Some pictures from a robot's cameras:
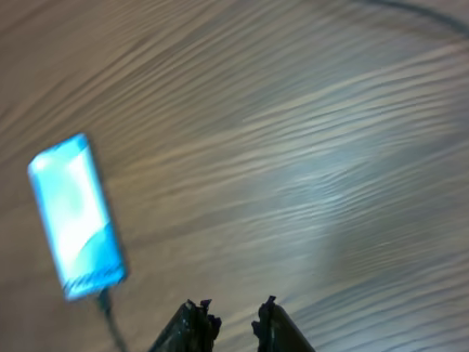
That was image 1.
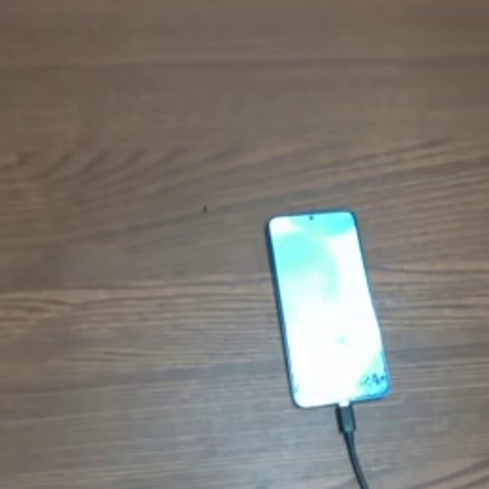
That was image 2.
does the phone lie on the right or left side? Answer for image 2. Right
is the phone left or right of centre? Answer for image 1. Left
